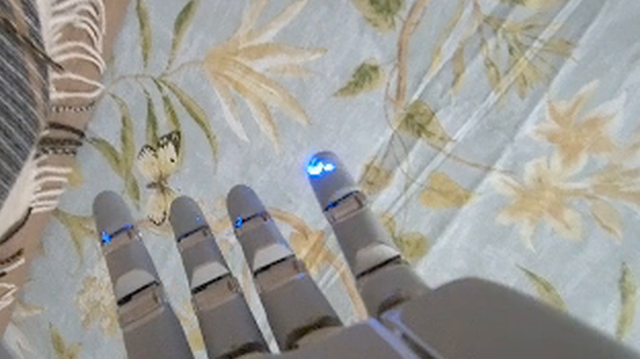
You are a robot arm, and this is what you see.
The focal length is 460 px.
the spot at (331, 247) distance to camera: 16.0 inches
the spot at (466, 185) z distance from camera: 15.8 inches
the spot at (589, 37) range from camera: 15.5 inches
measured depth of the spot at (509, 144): 15.7 inches
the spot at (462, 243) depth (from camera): 15.9 inches
